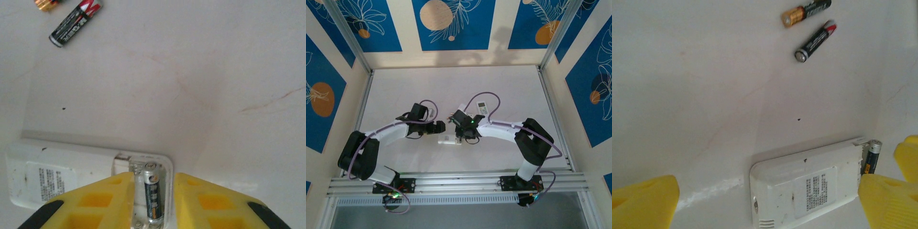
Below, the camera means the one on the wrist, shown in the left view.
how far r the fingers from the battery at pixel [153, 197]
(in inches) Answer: The straight-line distance between the gripper tips and the battery at pixel [153, 197] is 1.0 inches.
